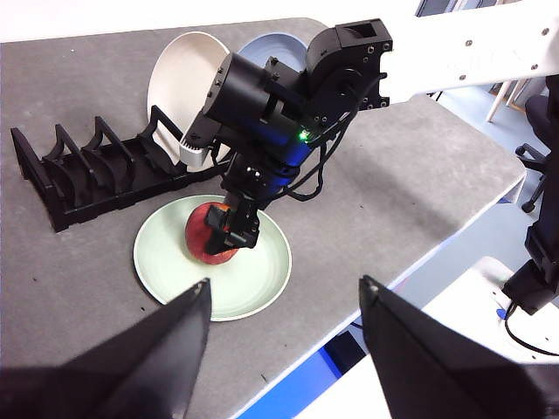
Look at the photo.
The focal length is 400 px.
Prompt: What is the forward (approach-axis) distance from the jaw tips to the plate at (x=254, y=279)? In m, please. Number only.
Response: 0.337

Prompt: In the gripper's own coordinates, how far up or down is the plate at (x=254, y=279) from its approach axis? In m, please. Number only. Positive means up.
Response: -0.195

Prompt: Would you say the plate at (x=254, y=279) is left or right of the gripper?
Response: left

